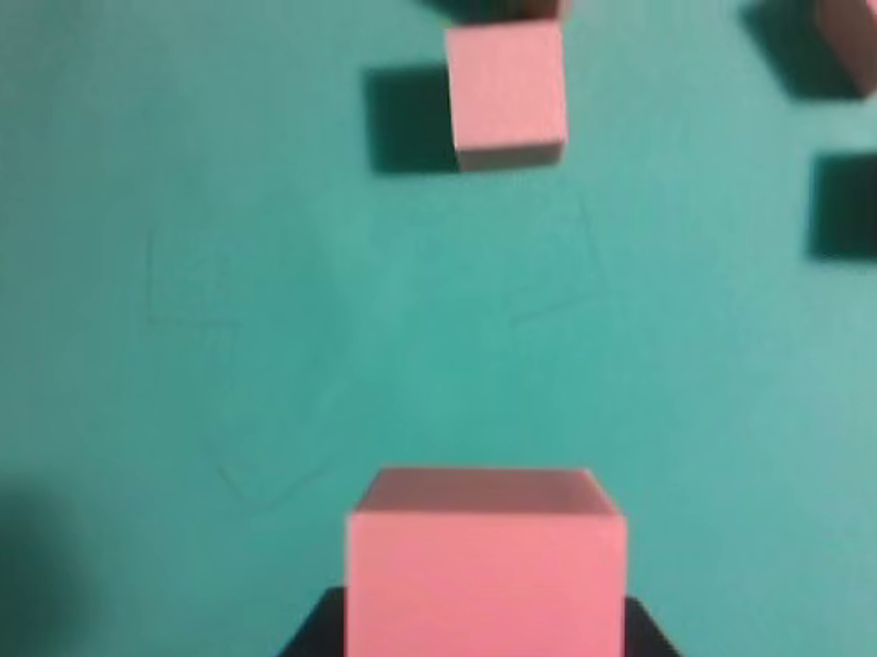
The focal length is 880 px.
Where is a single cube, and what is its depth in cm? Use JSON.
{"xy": [505, 95], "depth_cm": 23.1}
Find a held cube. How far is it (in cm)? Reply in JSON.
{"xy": [484, 616], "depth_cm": 9.5}
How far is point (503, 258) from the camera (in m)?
0.262
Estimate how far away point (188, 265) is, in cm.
26.3
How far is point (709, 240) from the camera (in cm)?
26.0
